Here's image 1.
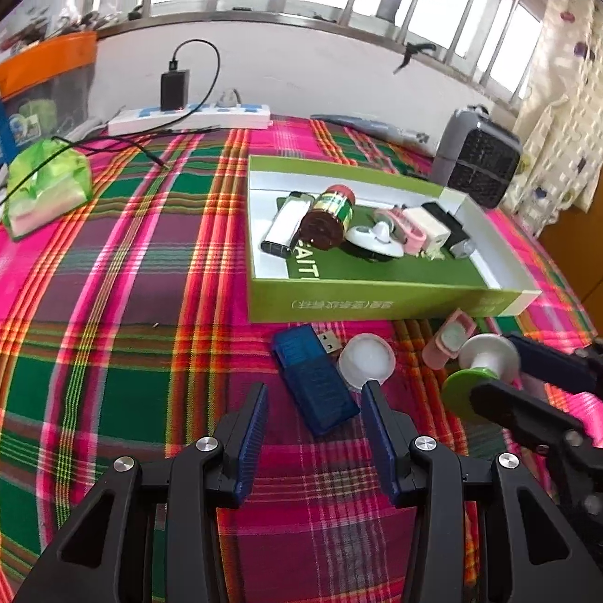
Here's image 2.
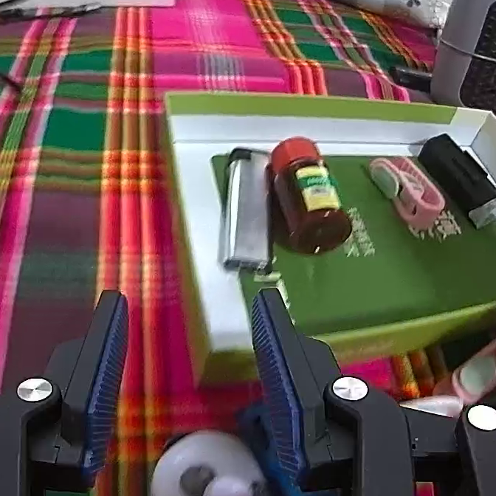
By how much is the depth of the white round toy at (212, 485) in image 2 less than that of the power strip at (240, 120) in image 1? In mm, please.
213mm
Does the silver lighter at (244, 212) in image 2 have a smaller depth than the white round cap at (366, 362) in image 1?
no
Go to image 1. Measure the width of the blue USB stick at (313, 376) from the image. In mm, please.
25mm
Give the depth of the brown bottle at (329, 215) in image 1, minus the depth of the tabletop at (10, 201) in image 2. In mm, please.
-40mm
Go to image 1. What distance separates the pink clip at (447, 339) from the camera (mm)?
151mm
